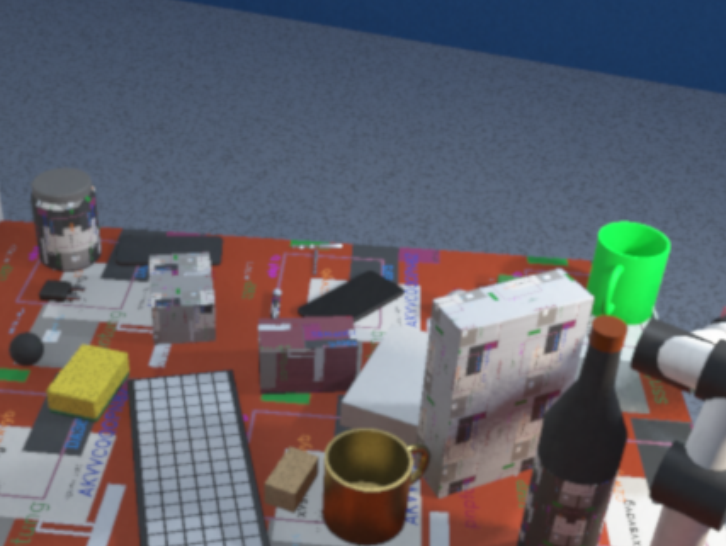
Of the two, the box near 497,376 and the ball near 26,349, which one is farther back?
The ball.
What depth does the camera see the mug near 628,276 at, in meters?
1.36 metres.
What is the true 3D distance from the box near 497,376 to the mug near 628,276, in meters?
0.39 metres.
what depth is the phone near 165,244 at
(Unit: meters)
1.49 metres.
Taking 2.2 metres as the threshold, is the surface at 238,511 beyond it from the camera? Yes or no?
No.
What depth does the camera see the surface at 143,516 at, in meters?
1.04 metres.
